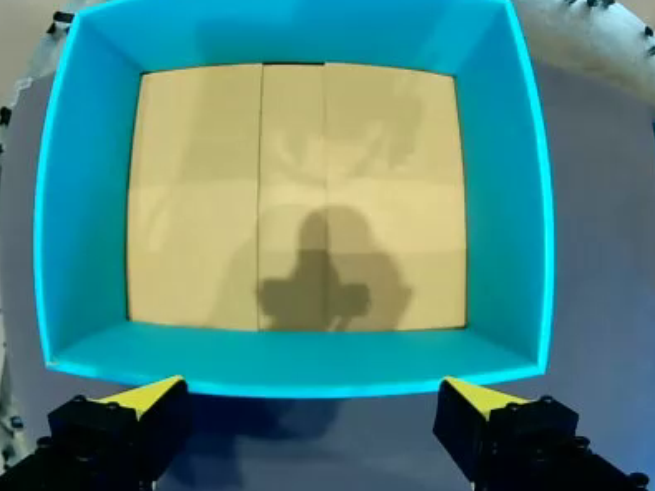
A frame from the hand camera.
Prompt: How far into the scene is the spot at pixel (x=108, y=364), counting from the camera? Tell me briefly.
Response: Approximately 8.0 in.

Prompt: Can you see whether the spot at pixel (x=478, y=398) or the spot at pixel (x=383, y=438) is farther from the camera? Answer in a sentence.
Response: The farther one is the spot at pixel (x=383, y=438).

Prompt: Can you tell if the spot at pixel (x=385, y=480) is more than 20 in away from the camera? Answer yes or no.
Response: no

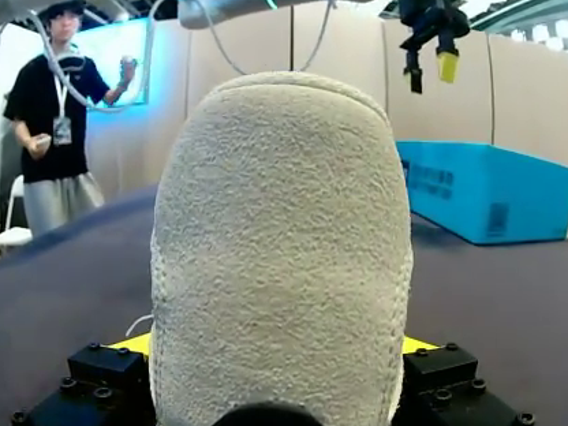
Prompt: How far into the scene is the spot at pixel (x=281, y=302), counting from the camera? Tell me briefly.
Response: Approximately 2.1 in.

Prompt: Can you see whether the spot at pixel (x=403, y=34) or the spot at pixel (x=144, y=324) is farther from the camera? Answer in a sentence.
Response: The farther one is the spot at pixel (x=403, y=34).

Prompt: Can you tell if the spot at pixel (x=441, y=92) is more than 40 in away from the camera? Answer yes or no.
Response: yes

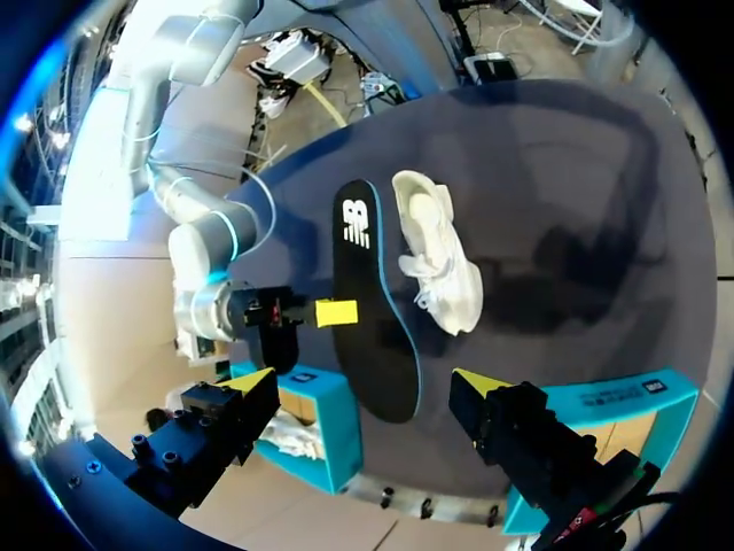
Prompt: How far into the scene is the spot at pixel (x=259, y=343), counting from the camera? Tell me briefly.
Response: Approximately 10.3 in.

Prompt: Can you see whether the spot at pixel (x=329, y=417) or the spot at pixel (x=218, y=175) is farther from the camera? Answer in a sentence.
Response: The farther one is the spot at pixel (x=218, y=175).

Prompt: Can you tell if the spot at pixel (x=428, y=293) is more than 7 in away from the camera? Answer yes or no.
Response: yes

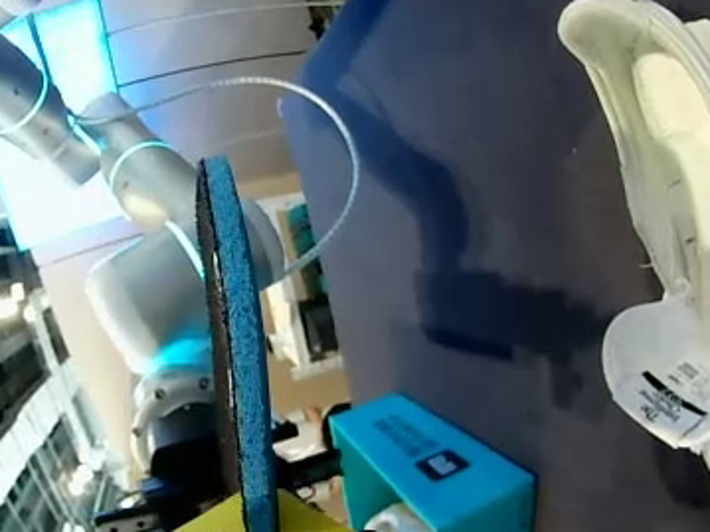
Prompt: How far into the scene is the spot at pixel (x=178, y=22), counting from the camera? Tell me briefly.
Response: Approximately 71.1 in.

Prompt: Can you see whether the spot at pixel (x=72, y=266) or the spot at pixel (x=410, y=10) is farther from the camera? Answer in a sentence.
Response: The farther one is the spot at pixel (x=72, y=266).

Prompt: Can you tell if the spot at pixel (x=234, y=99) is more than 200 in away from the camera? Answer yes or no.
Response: no

